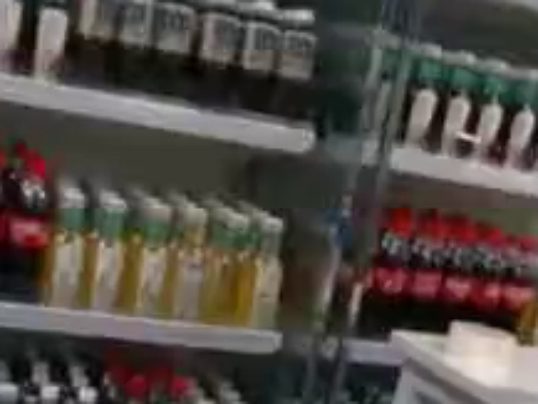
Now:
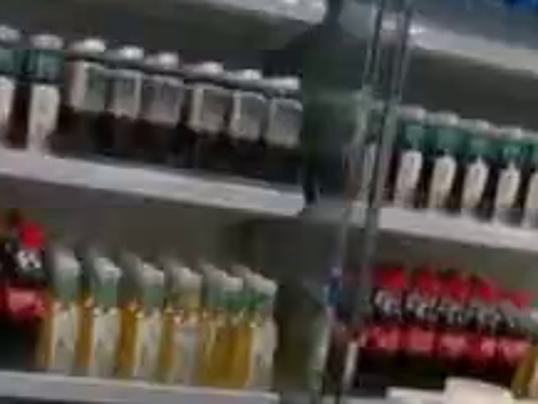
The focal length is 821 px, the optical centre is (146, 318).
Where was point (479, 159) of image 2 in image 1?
[494, 101]
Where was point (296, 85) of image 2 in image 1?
[310, 17]
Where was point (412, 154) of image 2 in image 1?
[427, 94]
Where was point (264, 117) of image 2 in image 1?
[276, 50]
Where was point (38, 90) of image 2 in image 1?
[46, 14]
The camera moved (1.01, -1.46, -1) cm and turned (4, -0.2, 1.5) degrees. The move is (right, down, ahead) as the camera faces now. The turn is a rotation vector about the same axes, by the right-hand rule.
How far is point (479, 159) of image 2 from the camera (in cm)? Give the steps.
Same point in image 1: (494, 101)
Lens distortion: small
With the camera's turn undone = (494, 101) rotated by (-4, 0.2, -1.5) degrees = (487, 152)
Shift in x = 487 - 479 = 8 px, too small to triangulate
Depth by eye ≈ 157.6 cm
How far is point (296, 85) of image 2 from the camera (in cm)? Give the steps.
Same point in image 1: (310, 17)
Lens distortion: small
With the camera's turn undone = (310, 17) rotated by (-4, 0.2, -1.5) degrees = (302, 76)
Shift in y = 76 - 85 = -9 px, too small to triangulate
Depth by eye ≈ 146.9 cm
